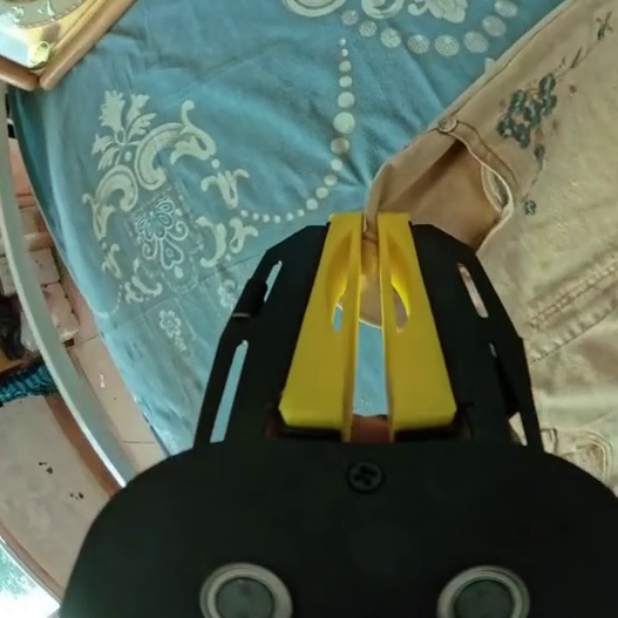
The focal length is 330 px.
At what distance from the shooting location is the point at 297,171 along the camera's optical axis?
35.2cm

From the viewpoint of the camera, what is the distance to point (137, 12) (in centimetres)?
35.2

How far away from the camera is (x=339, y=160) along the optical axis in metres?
0.33

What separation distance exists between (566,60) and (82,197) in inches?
29.36

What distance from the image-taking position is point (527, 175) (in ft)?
0.81

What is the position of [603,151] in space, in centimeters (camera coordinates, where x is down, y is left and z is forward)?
(-13.7, -28.3, 20.8)

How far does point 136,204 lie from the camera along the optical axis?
0.47m

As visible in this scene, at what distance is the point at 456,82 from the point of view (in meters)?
0.25

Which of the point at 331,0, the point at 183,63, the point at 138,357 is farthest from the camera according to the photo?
the point at 138,357

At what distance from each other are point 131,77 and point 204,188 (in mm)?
237

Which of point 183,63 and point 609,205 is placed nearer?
point 609,205

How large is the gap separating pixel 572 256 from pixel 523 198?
0.08 meters

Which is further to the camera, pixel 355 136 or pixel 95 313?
pixel 95 313

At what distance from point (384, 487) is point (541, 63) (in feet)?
1.16

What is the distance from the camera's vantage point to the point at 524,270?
0.939 feet

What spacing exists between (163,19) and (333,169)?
14.43 inches

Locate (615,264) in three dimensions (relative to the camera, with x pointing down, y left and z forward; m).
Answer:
(-0.027, -0.310, 0.242)

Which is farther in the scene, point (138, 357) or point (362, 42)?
point (138, 357)

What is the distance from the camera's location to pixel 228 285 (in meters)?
0.44

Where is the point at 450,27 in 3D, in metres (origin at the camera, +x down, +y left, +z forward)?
(-0.281, -0.138, 0.230)

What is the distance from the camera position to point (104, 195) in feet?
1.60

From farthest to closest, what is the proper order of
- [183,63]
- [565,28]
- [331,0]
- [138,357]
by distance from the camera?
[138,357]
[183,63]
[331,0]
[565,28]

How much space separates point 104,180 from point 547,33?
65.0 centimetres
